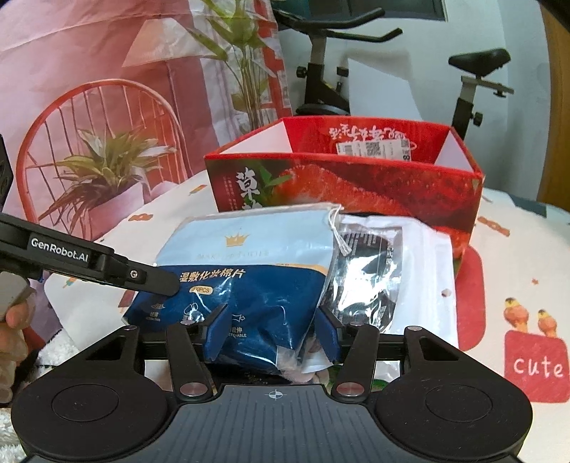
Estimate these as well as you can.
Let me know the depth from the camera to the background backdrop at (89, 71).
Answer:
Relative to the camera, the background backdrop at (89, 71) sits at a depth of 13.4 in.
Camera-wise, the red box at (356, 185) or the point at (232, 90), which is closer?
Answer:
Between the red box at (356, 185) and the point at (232, 90), the lens is nearest to the red box at (356, 185).
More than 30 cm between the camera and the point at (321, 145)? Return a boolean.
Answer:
true
